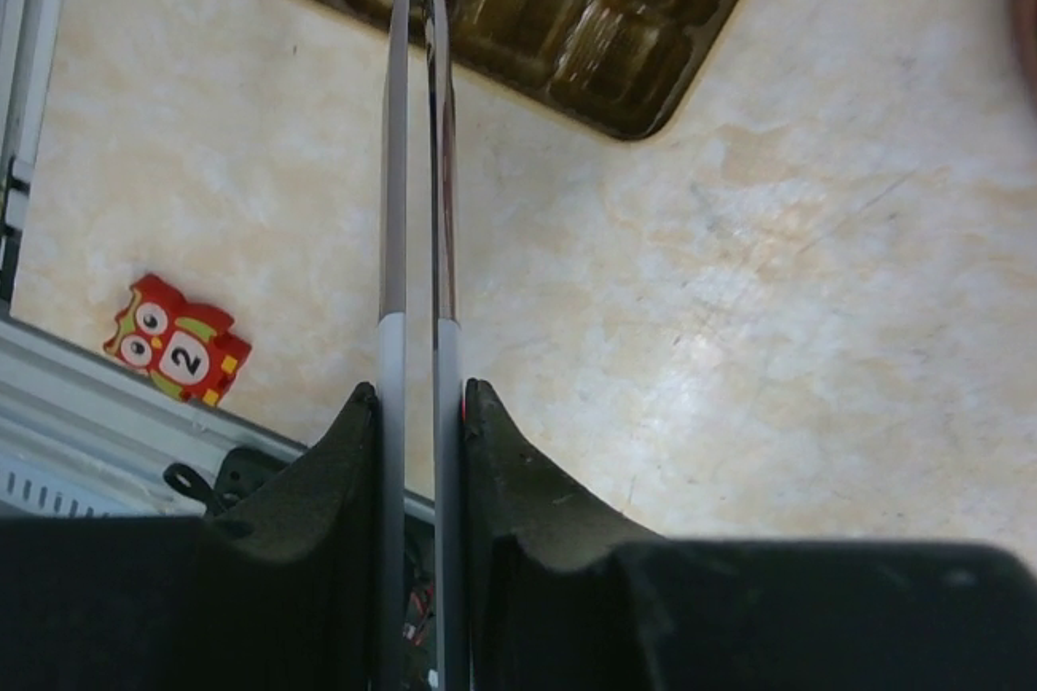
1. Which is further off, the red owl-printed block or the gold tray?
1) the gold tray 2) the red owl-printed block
2) the red owl-printed block
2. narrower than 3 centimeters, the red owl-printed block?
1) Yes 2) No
2) No
